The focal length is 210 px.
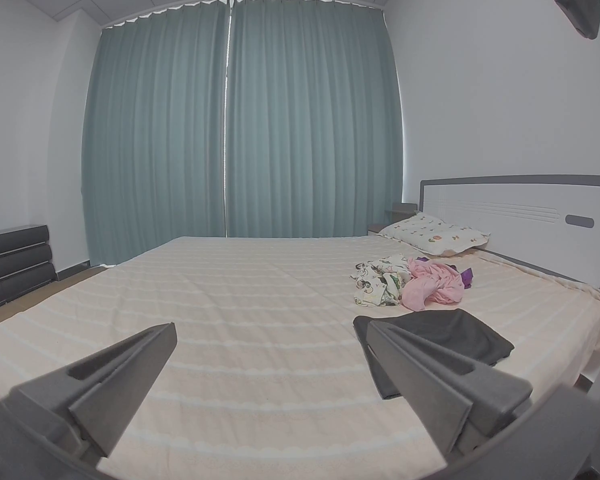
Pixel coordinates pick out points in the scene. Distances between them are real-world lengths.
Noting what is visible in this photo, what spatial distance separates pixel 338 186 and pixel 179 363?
1810 millimetres

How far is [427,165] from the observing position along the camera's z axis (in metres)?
1.568

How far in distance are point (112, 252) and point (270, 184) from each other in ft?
5.997

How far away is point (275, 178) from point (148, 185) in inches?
48.07

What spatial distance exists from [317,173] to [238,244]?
98.1 centimetres

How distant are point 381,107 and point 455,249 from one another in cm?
153.4

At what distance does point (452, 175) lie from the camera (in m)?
1.315

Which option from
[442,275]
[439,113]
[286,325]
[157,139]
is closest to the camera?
[286,325]

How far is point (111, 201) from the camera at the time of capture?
1.564m

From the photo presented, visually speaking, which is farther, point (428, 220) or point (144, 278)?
point (428, 220)

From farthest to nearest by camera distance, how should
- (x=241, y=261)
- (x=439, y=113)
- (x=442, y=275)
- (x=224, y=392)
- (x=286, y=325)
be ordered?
(x=439, y=113), (x=241, y=261), (x=442, y=275), (x=286, y=325), (x=224, y=392)

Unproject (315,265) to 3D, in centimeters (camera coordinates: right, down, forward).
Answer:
(6.9, 11.4, 94.9)

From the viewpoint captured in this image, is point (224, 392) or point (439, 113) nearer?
point (224, 392)

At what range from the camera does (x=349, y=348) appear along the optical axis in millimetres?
417

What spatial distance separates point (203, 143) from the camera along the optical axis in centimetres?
160.8

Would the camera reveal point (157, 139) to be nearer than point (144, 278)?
No

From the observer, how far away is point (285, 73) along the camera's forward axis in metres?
1.575

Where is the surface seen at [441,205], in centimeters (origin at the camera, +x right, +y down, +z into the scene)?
(107.2, -23.9, 141.8)

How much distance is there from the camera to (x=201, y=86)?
148.0 cm

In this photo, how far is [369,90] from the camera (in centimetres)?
172.4

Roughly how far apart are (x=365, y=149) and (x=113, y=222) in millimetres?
2629

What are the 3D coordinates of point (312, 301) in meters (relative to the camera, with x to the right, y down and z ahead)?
(0.038, 0.183, 0.616)

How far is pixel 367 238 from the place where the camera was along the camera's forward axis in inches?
60.79
